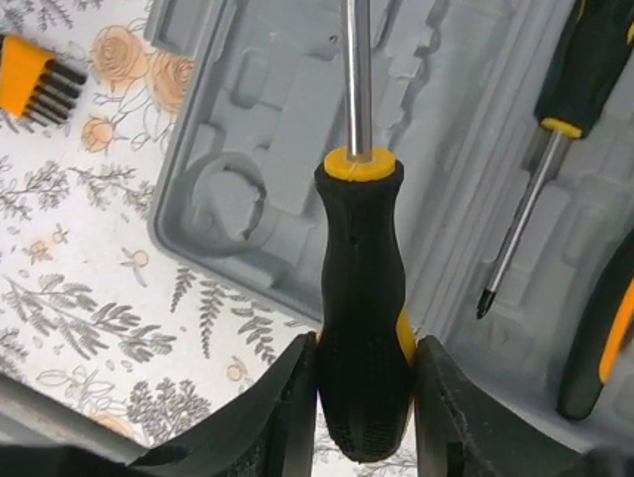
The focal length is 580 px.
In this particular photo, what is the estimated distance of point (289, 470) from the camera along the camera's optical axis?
86mm

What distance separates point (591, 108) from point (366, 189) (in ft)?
0.408

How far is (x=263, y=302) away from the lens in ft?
0.784

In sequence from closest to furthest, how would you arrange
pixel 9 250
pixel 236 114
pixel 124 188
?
pixel 236 114
pixel 124 188
pixel 9 250

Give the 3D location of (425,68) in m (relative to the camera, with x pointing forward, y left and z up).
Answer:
(0.225, -0.042, 0.065)

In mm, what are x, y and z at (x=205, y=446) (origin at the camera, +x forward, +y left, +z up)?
(79, 15, -28)

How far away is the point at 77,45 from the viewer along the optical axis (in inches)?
11.92

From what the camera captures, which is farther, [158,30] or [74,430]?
[74,430]

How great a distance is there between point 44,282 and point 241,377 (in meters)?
0.122

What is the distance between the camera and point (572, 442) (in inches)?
7.66

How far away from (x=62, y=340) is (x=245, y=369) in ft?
0.353

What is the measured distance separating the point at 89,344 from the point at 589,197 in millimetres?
248

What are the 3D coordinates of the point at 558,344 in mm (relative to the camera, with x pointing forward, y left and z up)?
(210, -92, -40)

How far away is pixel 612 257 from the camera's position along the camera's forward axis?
195mm

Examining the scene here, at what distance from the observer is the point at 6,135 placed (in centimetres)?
32.1

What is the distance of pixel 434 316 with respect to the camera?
21.3cm

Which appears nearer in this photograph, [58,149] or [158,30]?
[158,30]

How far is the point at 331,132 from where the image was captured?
235mm

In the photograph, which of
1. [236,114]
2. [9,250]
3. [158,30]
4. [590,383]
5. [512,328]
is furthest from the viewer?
[9,250]

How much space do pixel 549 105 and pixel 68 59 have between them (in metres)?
0.234

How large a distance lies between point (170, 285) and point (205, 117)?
0.082 metres

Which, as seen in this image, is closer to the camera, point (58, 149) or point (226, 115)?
point (226, 115)

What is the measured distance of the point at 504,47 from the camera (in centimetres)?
20.4
